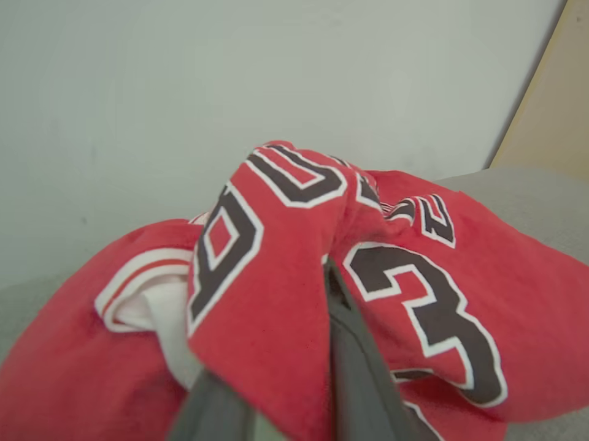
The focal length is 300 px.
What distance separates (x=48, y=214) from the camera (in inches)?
15.18

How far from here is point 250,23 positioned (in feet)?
1.330

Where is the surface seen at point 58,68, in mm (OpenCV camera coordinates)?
(-254, -164, 327)

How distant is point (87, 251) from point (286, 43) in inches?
16.37

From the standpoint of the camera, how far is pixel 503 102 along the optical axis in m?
0.781

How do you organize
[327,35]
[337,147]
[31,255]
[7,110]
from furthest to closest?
1. [337,147]
2. [327,35]
3. [31,255]
4. [7,110]

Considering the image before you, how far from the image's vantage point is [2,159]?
33.4 cm

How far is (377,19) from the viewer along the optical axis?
1.621 feet

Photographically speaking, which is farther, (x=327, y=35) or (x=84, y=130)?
(x=327, y=35)

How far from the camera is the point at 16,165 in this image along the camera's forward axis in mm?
345

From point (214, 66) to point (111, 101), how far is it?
0.443 feet

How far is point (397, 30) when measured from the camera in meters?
0.522

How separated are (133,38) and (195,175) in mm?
185

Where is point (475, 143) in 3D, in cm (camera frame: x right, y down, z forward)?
(50.5, -21.8, 83.5)

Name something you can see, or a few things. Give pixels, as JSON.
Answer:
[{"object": "clothing", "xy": [278, 293]}]

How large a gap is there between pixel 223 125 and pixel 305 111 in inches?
5.64

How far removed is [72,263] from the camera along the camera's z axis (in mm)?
430

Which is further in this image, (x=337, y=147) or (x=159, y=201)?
(x=337, y=147)
